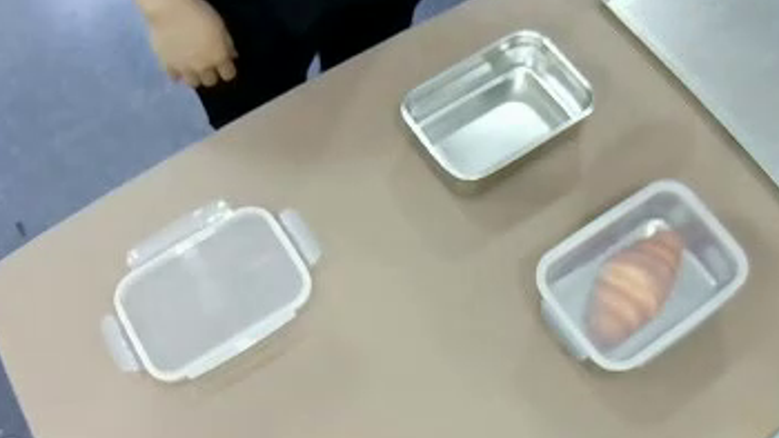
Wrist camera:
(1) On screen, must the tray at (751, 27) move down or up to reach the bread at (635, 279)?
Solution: down
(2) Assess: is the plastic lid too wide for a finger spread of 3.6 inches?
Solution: yes
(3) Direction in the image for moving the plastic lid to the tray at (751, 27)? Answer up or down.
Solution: up
